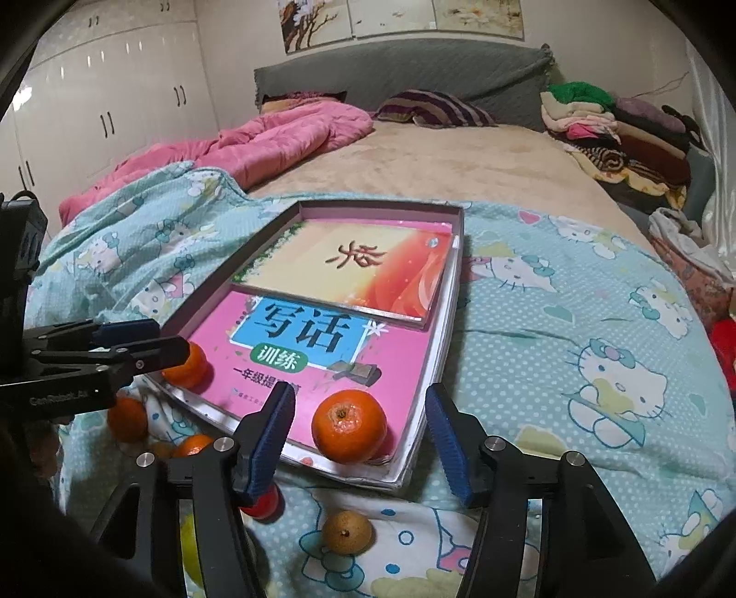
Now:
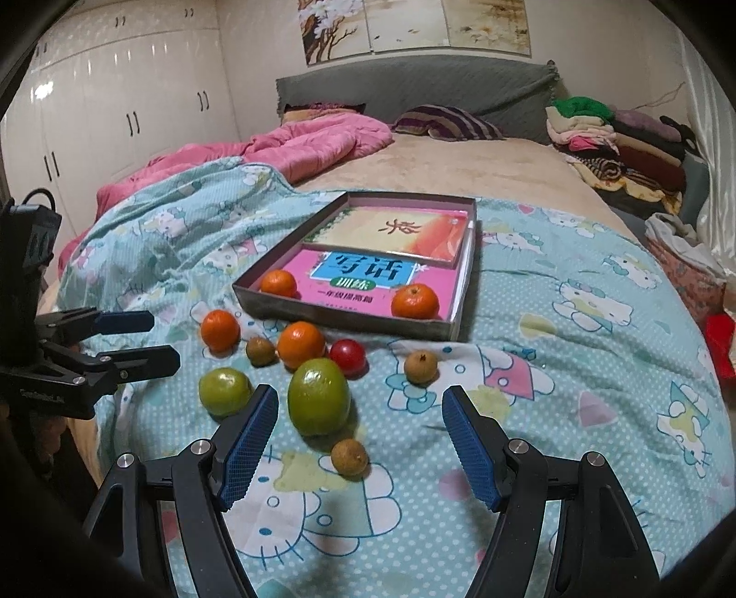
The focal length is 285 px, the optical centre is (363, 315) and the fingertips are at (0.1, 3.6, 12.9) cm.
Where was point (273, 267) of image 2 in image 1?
[189, 323]
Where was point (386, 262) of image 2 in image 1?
[328, 318]
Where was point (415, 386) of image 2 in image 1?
[338, 555]
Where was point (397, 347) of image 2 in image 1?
[318, 494]
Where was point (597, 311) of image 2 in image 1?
[626, 399]
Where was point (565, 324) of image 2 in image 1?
[582, 442]
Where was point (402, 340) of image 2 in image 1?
[325, 487]
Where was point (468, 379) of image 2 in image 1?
[415, 555]
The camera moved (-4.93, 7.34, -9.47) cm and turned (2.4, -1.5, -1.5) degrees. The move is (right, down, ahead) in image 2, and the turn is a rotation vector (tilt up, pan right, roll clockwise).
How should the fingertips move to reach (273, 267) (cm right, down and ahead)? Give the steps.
Match in image 1: (189, 323)
Lens distortion: too large to triangulate
Depth by eye: about 33.6 cm
Right of the camera: about -11.1 cm
Down from the camera: about -5.9 cm
From the fingertips = (right, down, depth) - fingertips = (-11.1, -5.9, 33.6) - (0.1, 3.6, 12.9) = (-11.2, -9.5, 20.7) cm
Would closing now pinch that exact spot? no
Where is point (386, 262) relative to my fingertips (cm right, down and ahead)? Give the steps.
Match in image 1: (328, 318)
Lens distortion: small
Corrected for the turn = (328, 318) rotated by (-2.4, 1.5, 1.5) degrees = (335, 329)
Disparity in y = 329 - 262 = 67 px
Pixels from centre = 329 - 315 = 14 px
Depth = (focal length * move down - pixels from centre * move ahead) / disparity = (285 * 7.34 - 14 * (-9.47)) / 67 = (2091.9 - (-132.58)) / 67 = 2224.48 / 67 = 33.2 cm
Right of the camera = (x - centre x) * depth / focal length = (386 - 363) * 33.2 / 285 = 2.7 cm
Down from the camera = (y - centre y) * depth / focal length = (262 - 315) * 33.2 / 285 = -6.2 cm
From the fingertips = (right, down, depth) - fingertips = (2.7, -6.2, 33.2) - (0.1, 3.6, 12.9) = (2.6, -9.8, 20.3) cm
Would closing now pinch that exact spot? no
